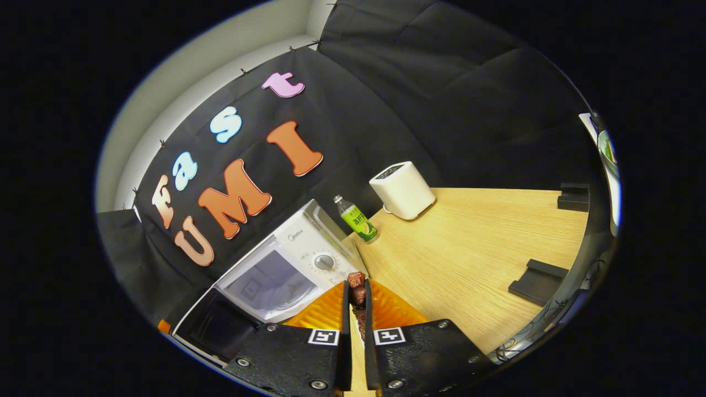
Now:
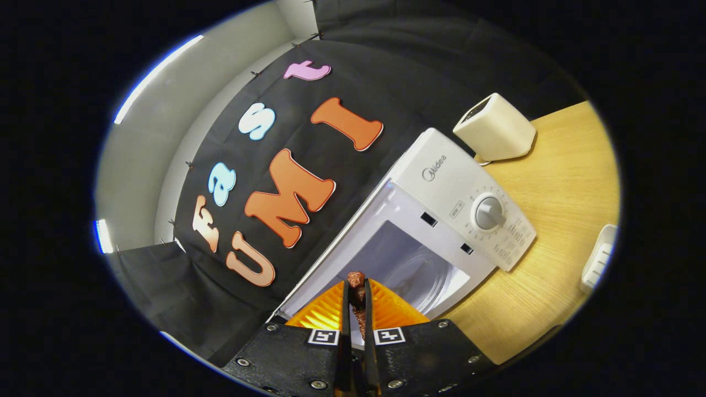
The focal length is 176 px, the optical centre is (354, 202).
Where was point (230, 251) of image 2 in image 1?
[180, 231]
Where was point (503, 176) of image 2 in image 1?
[390, 228]
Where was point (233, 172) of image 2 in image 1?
[195, 164]
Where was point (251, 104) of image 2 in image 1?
[227, 106]
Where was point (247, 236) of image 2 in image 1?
[196, 222]
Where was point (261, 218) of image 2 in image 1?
[210, 210]
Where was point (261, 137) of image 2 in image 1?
[225, 141]
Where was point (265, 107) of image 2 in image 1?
[236, 113]
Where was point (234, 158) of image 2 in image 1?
[199, 152]
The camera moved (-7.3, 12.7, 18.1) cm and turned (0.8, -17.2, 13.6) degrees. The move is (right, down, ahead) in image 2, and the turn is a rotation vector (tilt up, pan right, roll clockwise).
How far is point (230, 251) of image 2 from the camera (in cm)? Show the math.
In image 1: (180, 231)
Lens distortion: too large to triangulate
Depth ≈ 68.1 cm
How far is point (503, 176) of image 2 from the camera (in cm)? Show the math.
In image 1: (390, 228)
Lens distortion: too large to triangulate
Depth ≈ 32.4 cm
